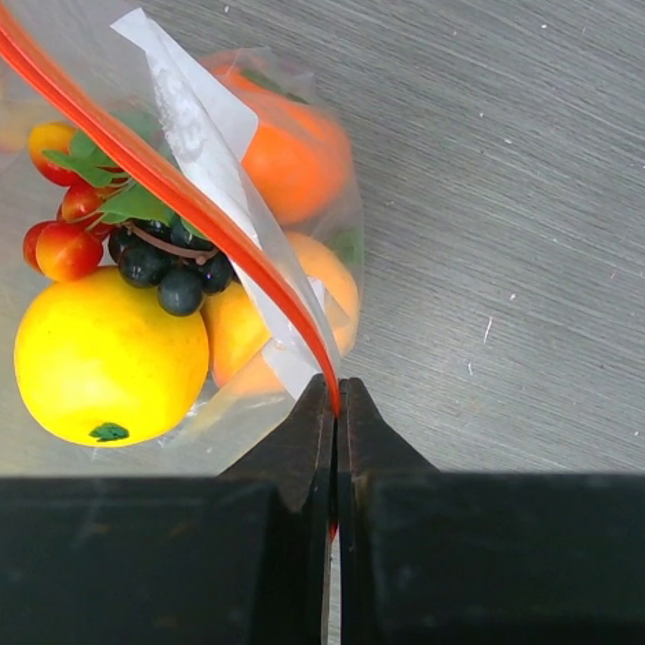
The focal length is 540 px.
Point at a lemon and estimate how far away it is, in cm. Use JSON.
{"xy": [110, 357], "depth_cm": 20.8}
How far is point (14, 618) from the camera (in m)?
0.030
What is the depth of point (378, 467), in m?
0.084
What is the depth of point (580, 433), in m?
0.348
